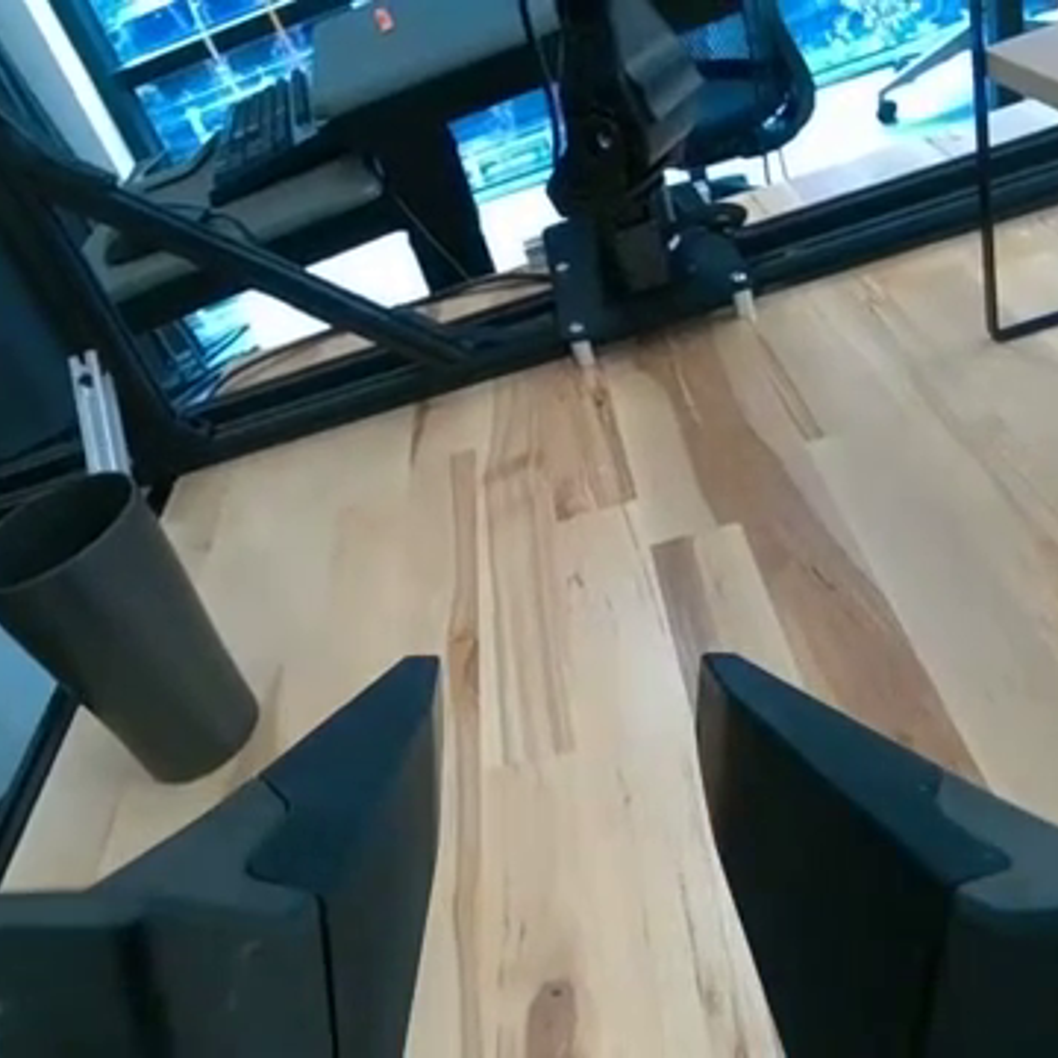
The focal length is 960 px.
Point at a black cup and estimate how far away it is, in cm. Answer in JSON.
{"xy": [77, 577], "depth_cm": 36.5}
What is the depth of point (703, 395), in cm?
55.4
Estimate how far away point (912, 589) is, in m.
0.39
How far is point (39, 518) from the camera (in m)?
0.41
